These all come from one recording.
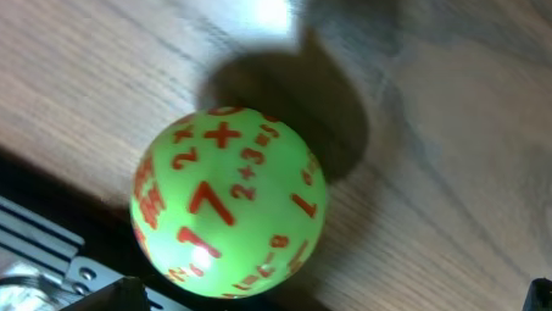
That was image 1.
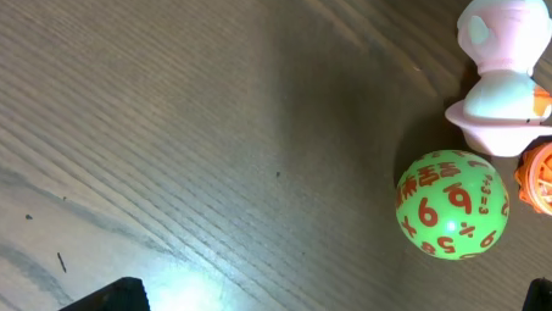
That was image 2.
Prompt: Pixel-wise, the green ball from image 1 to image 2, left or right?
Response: right

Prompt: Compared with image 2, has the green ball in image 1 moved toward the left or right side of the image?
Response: left

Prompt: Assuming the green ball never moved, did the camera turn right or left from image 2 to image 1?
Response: right

